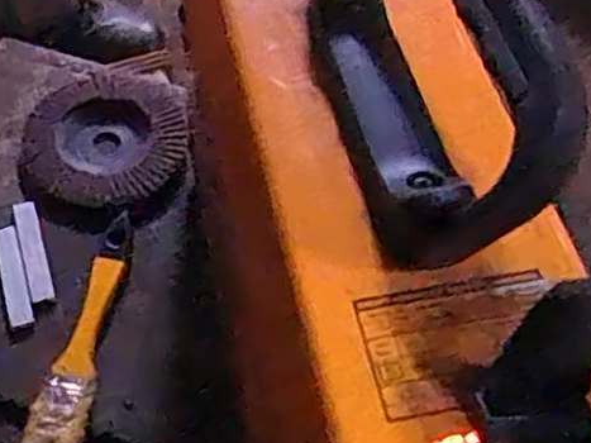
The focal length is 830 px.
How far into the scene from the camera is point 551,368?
0.27 meters

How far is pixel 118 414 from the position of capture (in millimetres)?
411

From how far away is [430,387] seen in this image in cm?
23.7

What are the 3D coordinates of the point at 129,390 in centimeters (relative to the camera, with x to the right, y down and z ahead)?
(-8.4, 8.5, 42.0)

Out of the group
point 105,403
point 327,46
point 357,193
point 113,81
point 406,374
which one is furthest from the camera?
point 113,81

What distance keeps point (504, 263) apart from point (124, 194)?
0.28m

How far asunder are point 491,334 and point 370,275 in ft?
0.13

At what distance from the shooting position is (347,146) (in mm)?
283

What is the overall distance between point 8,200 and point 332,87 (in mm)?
260

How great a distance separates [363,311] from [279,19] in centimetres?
12.6

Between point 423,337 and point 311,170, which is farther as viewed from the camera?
point 311,170

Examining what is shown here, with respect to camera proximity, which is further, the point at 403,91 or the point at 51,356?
the point at 51,356

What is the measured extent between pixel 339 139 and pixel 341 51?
3.8 cm

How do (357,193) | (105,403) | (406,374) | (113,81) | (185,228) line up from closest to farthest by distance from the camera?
1. (406,374)
2. (357,193)
3. (105,403)
4. (185,228)
5. (113,81)

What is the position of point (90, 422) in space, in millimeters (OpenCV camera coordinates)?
(-100, 97, 405)

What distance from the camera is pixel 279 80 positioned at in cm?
29.9

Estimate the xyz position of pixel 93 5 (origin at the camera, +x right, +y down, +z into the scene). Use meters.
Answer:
(-0.227, -0.242, 0.905)

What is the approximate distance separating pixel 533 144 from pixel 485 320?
5.8cm

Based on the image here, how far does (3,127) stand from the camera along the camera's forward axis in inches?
19.95

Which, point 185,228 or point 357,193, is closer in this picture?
point 357,193

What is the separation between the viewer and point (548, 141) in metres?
0.25

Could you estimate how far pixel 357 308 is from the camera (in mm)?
250

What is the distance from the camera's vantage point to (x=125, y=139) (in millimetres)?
500
